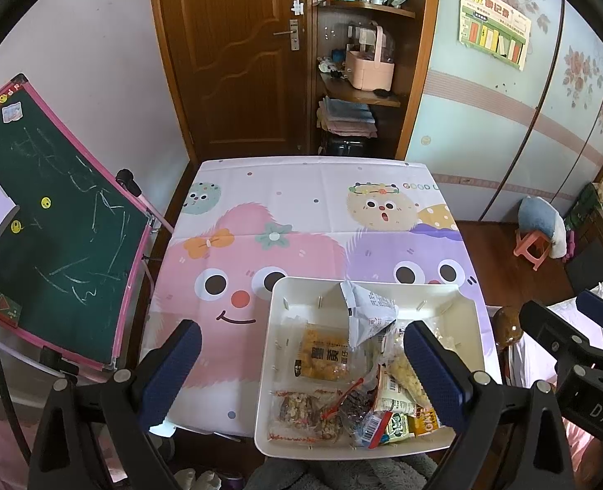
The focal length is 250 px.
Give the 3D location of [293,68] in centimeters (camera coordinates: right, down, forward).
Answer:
(-4.3, -99.1, 118.1)

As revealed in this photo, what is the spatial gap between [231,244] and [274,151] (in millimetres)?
1321

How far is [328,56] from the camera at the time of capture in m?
1.15

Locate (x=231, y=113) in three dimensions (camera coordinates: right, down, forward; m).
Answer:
(-0.442, -0.836, 1.414)

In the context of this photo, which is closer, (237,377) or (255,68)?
(237,377)

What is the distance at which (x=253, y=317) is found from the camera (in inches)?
15.94

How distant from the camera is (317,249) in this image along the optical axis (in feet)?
1.59

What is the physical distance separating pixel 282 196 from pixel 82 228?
1.711ft

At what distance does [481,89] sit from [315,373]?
1194 millimetres

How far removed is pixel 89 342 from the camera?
40.7cm

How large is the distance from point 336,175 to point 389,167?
162 millimetres

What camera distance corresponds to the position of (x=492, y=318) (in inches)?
20.51

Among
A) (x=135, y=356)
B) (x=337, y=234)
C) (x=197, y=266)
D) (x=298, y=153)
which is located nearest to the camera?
(x=197, y=266)

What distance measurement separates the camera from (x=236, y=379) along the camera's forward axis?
34.2 cm

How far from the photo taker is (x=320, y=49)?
112.0 cm

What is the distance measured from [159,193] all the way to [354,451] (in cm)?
150.3

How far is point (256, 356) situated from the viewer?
1.201ft

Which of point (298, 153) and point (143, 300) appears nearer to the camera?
point (143, 300)

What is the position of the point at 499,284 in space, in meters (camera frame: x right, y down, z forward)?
(1.188, 0.225, 1.166)

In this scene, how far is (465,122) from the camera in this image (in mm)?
871

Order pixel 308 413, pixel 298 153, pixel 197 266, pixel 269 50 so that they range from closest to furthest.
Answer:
pixel 308 413, pixel 197 266, pixel 269 50, pixel 298 153

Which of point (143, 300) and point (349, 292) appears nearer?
point (349, 292)

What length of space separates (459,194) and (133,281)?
156.4cm
